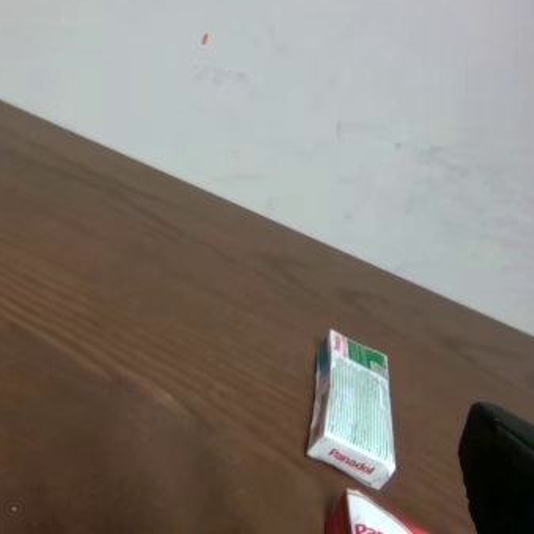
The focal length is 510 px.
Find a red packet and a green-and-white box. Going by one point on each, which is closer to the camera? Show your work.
Red packet: pixel (363, 511), depth ≈ 26.7 cm
Green-and-white box: pixel (352, 445), depth ≈ 31.1 cm
Compare the depths: 26.7 < 31.1
Closer: red packet
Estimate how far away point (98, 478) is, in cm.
27.0
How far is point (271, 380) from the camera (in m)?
0.382
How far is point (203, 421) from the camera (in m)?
0.328
